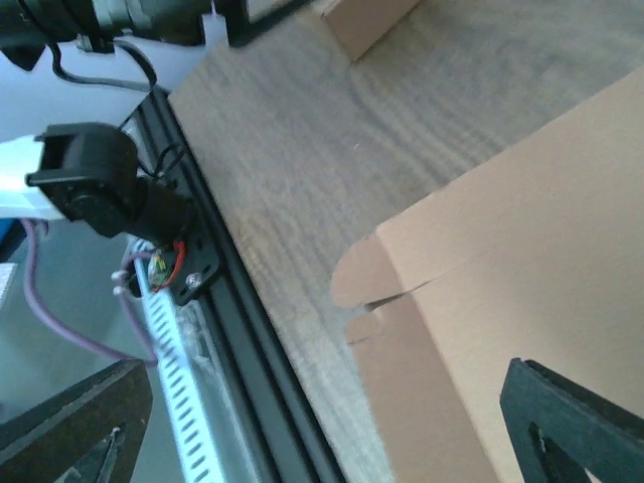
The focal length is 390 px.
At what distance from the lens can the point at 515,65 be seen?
0.981 feet

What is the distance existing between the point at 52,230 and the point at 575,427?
30.56 inches

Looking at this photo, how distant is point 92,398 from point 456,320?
9.04 inches

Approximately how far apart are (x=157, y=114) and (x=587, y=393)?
0.64 meters

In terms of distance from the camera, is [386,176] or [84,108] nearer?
[386,176]

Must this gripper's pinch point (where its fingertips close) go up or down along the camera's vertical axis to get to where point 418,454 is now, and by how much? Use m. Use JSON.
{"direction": "down", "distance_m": 0.088}

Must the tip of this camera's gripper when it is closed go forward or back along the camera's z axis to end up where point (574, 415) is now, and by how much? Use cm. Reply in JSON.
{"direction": "back", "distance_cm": 2.8}

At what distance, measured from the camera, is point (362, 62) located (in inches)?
15.43

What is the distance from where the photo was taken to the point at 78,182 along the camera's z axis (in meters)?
0.32

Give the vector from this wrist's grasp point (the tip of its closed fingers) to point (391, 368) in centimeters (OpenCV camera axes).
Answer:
(4.4, 4.6, 15.2)

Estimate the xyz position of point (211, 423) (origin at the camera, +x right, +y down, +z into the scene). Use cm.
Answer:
(-9.4, 15.7, 33.8)

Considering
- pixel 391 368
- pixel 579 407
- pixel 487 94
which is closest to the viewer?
pixel 579 407

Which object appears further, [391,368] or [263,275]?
[263,275]

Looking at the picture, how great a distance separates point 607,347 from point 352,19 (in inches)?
12.92

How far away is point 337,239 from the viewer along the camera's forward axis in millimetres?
334

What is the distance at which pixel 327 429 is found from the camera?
280 mm

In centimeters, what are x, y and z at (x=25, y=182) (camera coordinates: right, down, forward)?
(-24.0, -4.8, 31.7)

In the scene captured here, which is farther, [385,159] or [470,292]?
[385,159]

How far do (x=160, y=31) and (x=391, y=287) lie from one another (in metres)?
0.21

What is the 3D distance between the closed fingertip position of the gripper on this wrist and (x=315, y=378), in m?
0.22

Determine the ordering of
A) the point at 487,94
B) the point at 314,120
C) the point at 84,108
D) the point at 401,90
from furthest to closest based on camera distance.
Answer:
the point at 84,108, the point at 314,120, the point at 401,90, the point at 487,94

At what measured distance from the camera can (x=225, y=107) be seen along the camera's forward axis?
50.0 centimetres

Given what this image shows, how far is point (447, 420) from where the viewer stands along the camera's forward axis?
23.8 cm

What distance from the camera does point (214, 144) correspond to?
48.5cm

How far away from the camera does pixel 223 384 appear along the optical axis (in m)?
0.34

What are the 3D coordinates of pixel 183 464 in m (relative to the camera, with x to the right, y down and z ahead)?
(-0.118, 0.193, 0.336)

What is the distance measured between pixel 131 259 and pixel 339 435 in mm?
346
